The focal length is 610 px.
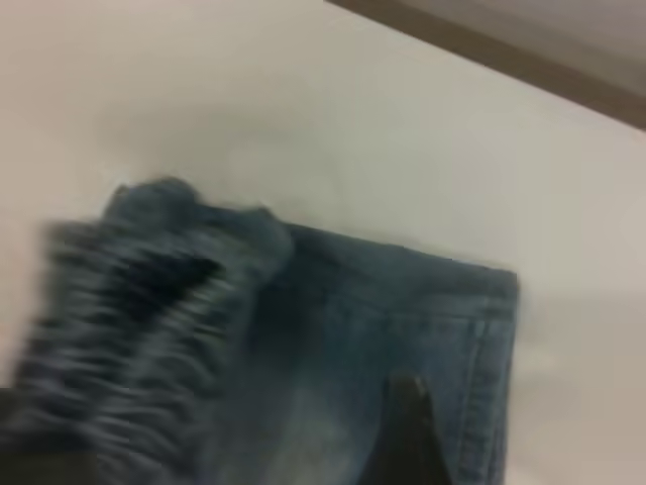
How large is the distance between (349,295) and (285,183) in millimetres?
88

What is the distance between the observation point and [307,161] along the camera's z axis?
1.353ft

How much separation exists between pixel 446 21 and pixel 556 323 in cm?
21.8

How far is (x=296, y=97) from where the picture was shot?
42.3cm

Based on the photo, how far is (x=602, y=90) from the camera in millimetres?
400

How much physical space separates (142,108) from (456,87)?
0.220 m

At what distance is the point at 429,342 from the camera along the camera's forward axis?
373 mm

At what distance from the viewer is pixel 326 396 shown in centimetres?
37.7

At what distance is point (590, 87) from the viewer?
0.402 meters

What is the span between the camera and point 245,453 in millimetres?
375

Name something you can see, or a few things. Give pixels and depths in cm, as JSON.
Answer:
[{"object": "stitched hem", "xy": [495, 353], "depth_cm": 36.6}]

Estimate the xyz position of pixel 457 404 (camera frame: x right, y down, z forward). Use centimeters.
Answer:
(8.2, 9.2, 36.2)

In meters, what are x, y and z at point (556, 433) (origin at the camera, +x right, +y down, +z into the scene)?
(0.136, 0.106, 0.354)

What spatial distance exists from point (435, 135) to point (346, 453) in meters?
0.206

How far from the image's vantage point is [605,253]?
1.198 feet
